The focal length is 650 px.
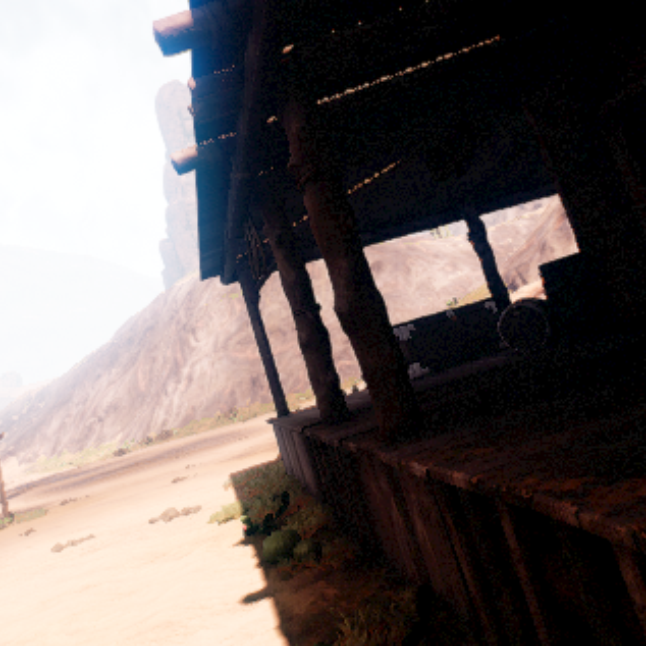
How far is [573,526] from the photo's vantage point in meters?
2.16

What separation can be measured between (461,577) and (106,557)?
652 cm

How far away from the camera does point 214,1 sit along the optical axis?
135 inches

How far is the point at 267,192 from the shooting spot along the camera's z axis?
690cm

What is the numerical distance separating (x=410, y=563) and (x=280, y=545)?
1.83 meters

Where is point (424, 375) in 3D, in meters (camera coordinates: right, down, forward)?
(1.51, 0.75, 10.19)

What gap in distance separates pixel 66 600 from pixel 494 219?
214 ft

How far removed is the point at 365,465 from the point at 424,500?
48.4 inches

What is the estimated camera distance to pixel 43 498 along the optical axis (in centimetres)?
2212

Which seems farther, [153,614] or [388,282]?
[388,282]

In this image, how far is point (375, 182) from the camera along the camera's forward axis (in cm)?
969

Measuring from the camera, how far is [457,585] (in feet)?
11.8

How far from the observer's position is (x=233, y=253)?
9004mm

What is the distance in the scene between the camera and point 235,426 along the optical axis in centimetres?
3141

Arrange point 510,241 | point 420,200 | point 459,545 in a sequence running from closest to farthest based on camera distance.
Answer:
point 459,545, point 420,200, point 510,241

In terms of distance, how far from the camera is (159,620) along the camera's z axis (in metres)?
5.50

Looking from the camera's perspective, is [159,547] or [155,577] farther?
[159,547]

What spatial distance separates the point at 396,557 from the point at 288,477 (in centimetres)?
538

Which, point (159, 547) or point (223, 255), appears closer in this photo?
point (159, 547)

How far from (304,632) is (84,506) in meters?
12.8

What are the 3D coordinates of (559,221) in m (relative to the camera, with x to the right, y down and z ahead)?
(9.33, -4.17, 26.53)

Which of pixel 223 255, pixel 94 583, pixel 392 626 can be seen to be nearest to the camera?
pixel 392 626

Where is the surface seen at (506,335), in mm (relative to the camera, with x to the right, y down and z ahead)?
(2320, 112, 8654)
